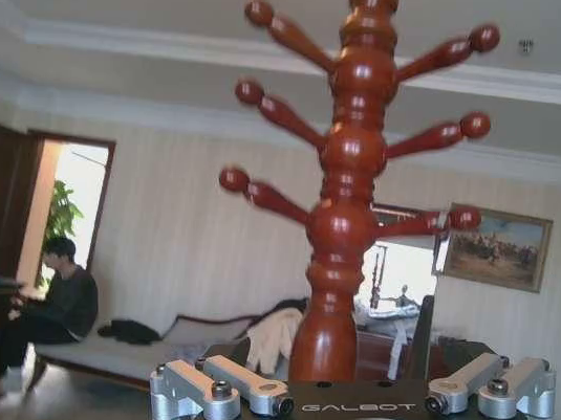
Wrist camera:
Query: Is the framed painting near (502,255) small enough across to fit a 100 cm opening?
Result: Yes
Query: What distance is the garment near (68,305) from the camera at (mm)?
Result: About 3053 mm
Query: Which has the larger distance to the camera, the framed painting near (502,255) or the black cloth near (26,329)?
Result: The framed painting
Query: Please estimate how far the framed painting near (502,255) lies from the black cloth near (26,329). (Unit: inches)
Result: About 143.5 in
